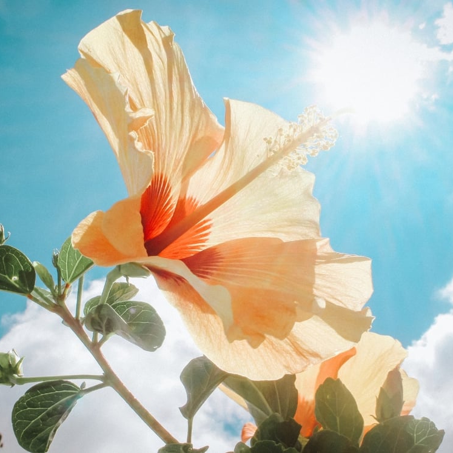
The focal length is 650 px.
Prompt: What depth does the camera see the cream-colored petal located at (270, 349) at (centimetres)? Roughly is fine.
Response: Roughly 22 centimetres.

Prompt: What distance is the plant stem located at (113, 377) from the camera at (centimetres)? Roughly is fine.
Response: That's 24 centimetres.

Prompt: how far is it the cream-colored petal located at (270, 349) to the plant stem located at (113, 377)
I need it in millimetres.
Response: About 63 millimetres apart.

